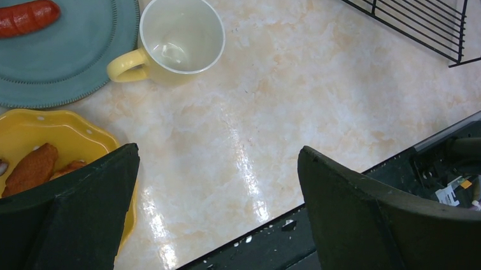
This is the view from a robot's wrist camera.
### Answer down or up: on screen, which way is the red sausage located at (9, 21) from the yellow plate located at (3, 139)? Format: JSON
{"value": "up"}

### What direction should the gripper shift laterally to get farther from the yellow plate located at (3, 139)? Format: JSON
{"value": "right"}

### Which sideways direction, as seen in the image, moves the gripper away from the blue-grey plate located at (35, 71)? Format: JSON
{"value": "right"}

### Does moving the gripper forward 10 centimetres result in the fingertips passing the red sausage? Format: JSON
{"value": false}

### Tell me: right or left, which direction moves the gripper away from the red sausage? Format: JSON
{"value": "right"}

### Moving the yellow plate located at (3, 139) toward the blue-grey plate located at (35, 71): up or down, as seen in the picture? Format: JSON
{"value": "up"}

### Picture the gripper moving 4.4 centimetres forward the way it points: would its fingertips end up past the yellow plate located at (3, 139)? Format: JSON
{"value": false}

